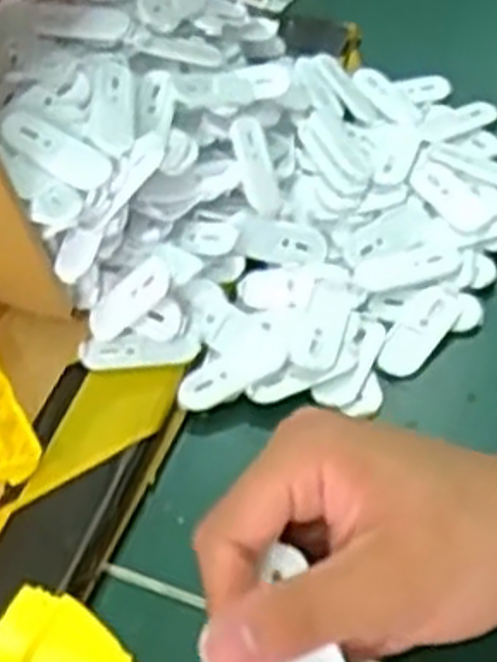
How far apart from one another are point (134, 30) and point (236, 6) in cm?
7.9

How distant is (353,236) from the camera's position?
49.7cm

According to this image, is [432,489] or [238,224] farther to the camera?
[238,224]

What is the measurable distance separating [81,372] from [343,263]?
0.416 ft

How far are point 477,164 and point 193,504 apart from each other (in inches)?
8.70

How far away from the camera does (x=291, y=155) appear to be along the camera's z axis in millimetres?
518

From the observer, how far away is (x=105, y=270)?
463 millimetres

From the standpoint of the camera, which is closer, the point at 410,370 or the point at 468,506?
the point at 468,506

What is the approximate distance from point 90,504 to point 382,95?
0.273 metres

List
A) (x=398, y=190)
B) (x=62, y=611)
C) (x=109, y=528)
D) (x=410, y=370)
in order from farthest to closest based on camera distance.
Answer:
(x=398, y=190)
(x=410, y=370)
(x=109, y=528)
(x=62, y=611)

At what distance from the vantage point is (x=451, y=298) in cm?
47.9

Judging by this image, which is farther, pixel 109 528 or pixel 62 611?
pixel 109 528

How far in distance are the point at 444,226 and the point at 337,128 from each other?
7.7 cm

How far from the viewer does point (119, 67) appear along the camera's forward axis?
0.454 meters

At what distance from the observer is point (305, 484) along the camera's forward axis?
0.333 meters

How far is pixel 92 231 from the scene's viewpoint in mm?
435

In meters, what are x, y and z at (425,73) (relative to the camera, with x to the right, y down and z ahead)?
(0.098, -0.142, 0.589)

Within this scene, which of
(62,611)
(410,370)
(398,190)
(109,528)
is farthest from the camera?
(398,190)

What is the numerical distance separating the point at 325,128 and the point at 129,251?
5.08 inches

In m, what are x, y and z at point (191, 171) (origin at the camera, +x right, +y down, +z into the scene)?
(-0.025, -0.072, 0.480)

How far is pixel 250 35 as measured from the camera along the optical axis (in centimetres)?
53.3

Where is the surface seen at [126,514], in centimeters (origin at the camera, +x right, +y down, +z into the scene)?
(-4.7, 6.9, 42.4)

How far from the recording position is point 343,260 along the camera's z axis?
1.611 feet
